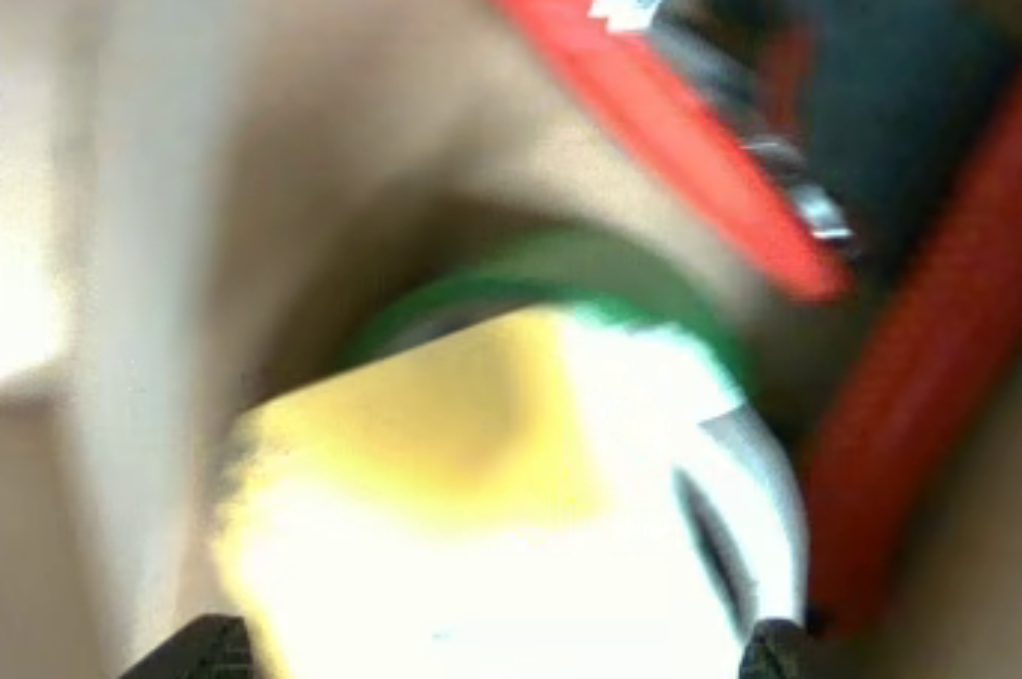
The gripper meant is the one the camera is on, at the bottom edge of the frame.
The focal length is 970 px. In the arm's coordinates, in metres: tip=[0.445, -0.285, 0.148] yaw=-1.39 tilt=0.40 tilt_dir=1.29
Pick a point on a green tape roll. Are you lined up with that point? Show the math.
Green tape roll: pixel (576, 266)
Spot straight below the gripper: (598, 476)
Gap right in the image ≈ -0.027 m
Gap up in the image ≈ 0.011 m
Image right, in the arm's axes = (cos(yaw), sin(yaw)) = (cos(-1.39), sin(-1.39)) = (0.180, -0.984)
Image up, in the arm's axes = (-sin(yaw), cos(yaw)) = (0.984, 0.180)
Move = gap right × image right + gap up × image up = -0.027 × (0.180, -0.984) + 0.011 × (0.984, 0.180) = (0.006, 0.029) m
Goal = tip + move = (0.445, -0.285) + (0.006, 0.029) = (0.451, -0.256) m
Distance to move = √(0.006² + 0.029²) = 0.030 m
Lined up (within 0.02 m)? 0.030 ≥ 0.02, so no
